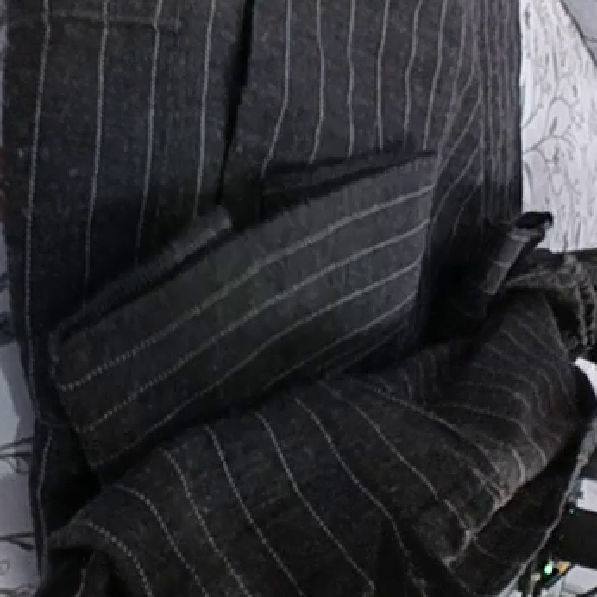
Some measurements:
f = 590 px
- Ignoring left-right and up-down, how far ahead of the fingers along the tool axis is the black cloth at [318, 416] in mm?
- 31mm.
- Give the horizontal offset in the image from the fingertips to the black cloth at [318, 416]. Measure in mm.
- 14mm right.
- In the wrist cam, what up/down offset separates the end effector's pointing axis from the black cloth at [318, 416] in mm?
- 5mm up.
